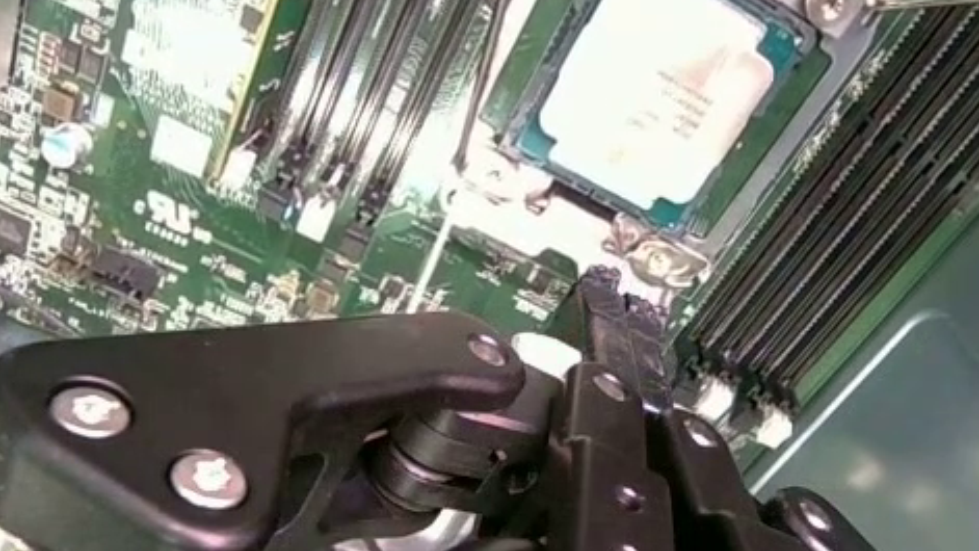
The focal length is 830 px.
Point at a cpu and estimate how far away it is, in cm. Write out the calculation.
Position in the image: (655, 75)
Edge pixels: (579, 32), (733, 143)
Size in pixels = √((733 - 579)² + (143 - 32)²) = 190 px
Physical size ≈ 4.4 cm
Distance = focal length × physical size / size in pixels = 830 × 4.4 / 190 = 19.2 cm
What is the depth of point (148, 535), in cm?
6.5
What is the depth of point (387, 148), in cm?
20.1
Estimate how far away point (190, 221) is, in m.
0.216
